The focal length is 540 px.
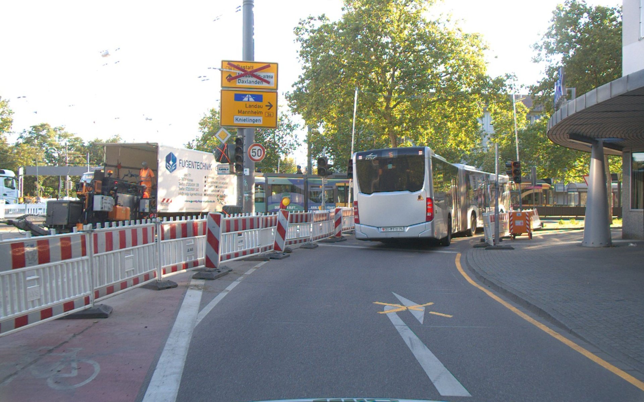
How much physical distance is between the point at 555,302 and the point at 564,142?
1089 cm

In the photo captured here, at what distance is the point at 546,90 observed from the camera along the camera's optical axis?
34.5m

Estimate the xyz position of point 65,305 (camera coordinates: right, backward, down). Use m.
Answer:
(-3.03, -6.27, 1.18)

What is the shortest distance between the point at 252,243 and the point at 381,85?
17847mm

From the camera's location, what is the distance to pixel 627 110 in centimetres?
1125

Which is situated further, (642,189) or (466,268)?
(642,189)

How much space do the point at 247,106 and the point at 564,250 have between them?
1069cm

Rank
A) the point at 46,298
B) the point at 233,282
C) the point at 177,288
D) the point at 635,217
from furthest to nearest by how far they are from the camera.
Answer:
1. the point at 635,217
2. the point at 233,282
3. the point at 177,288
4. the point at 46,298

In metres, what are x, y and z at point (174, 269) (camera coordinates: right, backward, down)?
(-2.66, -9.44, 1.20)

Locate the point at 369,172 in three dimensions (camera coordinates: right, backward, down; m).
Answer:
(1.27, -16.41, -0.75)

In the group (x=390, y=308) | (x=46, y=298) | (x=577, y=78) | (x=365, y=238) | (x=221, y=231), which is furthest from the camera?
(x=577, y=78)

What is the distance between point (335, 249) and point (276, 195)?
22.9 metres

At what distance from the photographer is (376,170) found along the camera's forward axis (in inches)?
643

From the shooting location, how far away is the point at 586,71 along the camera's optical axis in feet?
97.0

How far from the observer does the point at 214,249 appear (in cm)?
1038

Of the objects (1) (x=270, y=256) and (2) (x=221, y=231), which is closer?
(2) (x=221, y=231)

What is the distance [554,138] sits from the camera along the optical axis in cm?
1622

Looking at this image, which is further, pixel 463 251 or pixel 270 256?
pixel 463 251

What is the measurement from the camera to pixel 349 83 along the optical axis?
97.1ft

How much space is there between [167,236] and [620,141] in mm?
14489

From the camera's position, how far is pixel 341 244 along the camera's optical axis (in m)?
18.6

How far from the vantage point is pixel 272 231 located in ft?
46.3

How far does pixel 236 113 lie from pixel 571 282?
1184 cm
